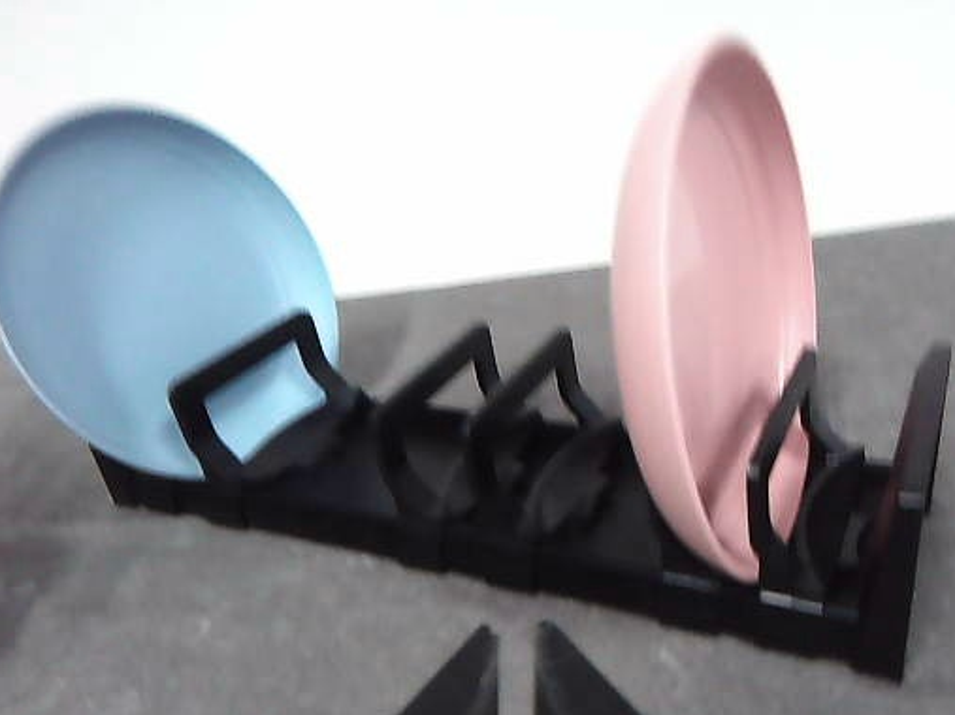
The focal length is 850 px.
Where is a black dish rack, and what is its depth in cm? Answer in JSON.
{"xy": [500, 493], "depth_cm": 37.1}
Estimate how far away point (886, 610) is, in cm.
29.3
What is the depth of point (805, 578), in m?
0.313
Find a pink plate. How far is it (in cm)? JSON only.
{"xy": [712, 273], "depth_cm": 34.8}
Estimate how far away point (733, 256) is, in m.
0.358
